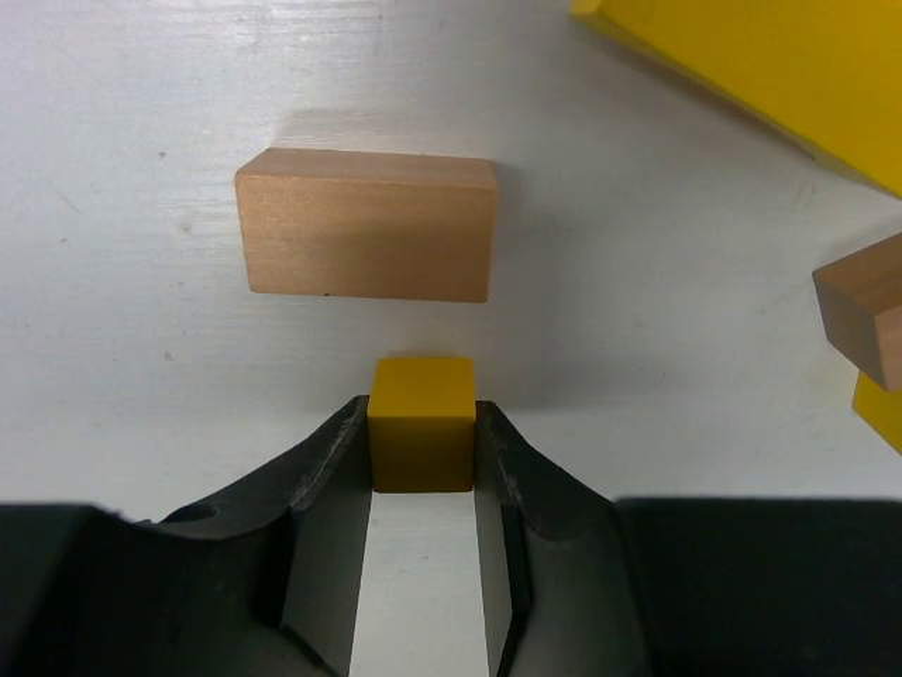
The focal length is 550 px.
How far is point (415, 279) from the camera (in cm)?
11.3
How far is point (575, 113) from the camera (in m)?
0.118
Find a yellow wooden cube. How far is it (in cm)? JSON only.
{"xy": [812, 66], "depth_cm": 9.3}
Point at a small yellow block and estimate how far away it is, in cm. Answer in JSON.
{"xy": [420, 412], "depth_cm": 12.7}
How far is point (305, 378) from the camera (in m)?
0.153
